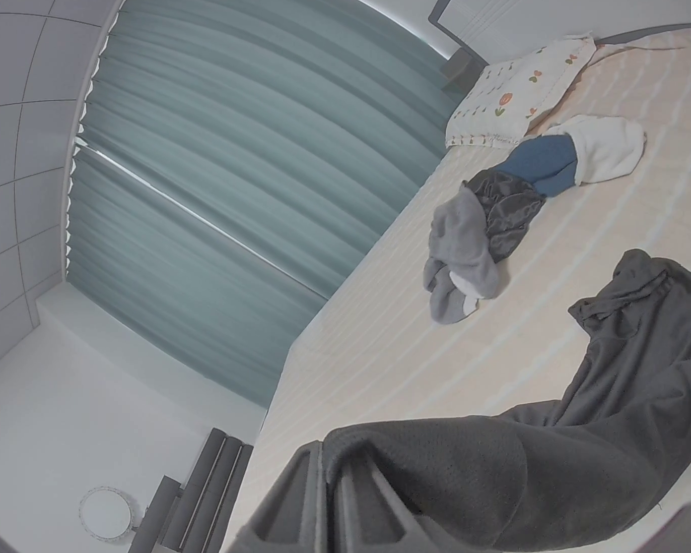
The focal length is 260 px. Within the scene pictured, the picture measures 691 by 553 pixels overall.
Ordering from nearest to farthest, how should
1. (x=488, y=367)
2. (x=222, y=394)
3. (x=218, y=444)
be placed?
(x=488, y=367) → (x=218, y=444) → (x=222, y=394)

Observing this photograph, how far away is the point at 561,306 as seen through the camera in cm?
30.0

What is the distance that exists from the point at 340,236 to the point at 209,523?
2.538 m

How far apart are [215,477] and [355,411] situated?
2224mm

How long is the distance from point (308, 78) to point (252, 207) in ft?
2.870

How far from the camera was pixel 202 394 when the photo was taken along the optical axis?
227.5 cm

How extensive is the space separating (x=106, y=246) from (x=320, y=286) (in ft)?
6.678

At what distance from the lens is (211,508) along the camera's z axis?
150.7 centimetres

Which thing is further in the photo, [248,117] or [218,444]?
[218,444]

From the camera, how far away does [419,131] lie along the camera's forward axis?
4.713 ft

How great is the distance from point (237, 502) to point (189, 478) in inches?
58.72

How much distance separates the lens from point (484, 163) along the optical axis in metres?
0.753

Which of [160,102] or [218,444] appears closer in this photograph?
[160,102]

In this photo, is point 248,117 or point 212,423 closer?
point 248,117

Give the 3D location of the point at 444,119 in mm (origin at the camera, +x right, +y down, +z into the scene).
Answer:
(594, -931, 1402)

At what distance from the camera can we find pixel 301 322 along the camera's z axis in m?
2.044

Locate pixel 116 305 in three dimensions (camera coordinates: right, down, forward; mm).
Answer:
(-2381, 236, 2115)

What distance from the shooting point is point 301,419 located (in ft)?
2.629

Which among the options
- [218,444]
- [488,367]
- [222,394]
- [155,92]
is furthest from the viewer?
[222,394]

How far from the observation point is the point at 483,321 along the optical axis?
419 mm

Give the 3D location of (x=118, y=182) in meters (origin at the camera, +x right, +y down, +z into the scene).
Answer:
(-1.760, -0.807, 1.579)

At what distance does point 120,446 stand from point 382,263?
109.70 inches

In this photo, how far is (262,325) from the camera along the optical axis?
2085mm
